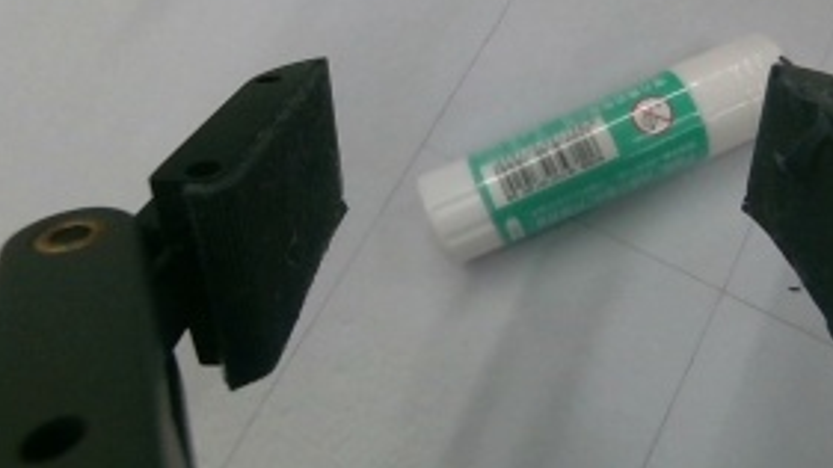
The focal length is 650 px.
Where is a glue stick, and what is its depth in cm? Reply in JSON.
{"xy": [680, 117], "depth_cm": 15.6}
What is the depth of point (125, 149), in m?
0.206
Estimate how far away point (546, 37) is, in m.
0.197
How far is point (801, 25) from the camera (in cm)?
18.5
